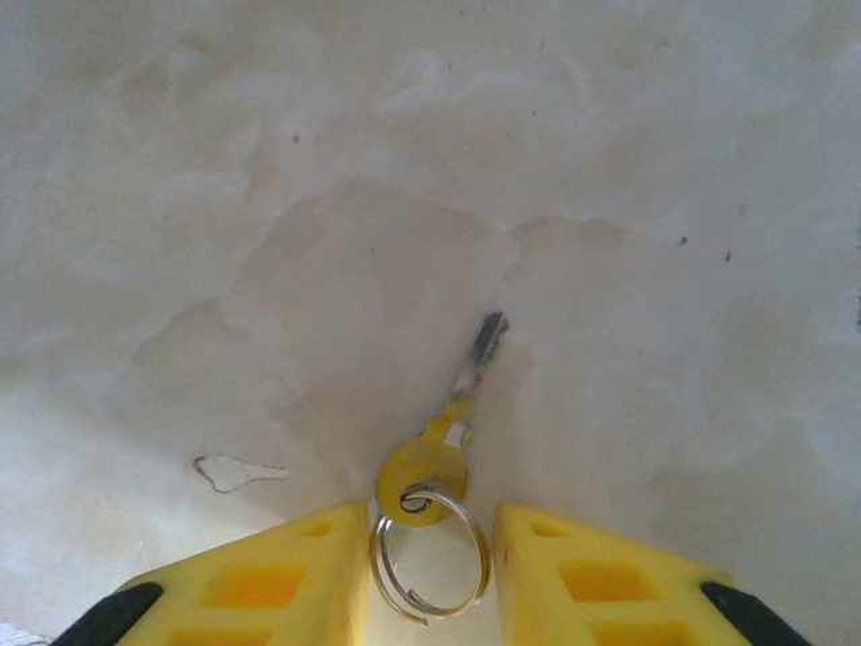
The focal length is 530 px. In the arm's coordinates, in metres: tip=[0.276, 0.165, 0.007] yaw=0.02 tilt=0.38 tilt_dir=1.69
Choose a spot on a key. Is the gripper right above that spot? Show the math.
Key: at (444, 451)
Spot straight below the gripper: (434, 528)
Error right in the image ≈ 0.001 m
Error up in the image ≈ 0.014 m
Image right, in the arm's axes = (cos(yaw), sin(yaw)) = (cos(0.02), sin(0.02)) = (1.000, 0.020)
Image up, in the arm's axes = (-sin(yaw), cos(yaw)) = (-0.020, 1.000)
Move = error right × image right + error up × image up = 0.001 × (1.000, 0.020) + 0.014 × (-0.020, 1.000) = (0.001, 0.014) m
New position = tip + move = (0.276, 0.165) + (0.001, 0.014) = (0.277, 0.179) m
Distance to move = √(0.001² + 0.014²) = 0.014 m
Lined up (within 0.02 m)? 0.014 < 0.02, so yes
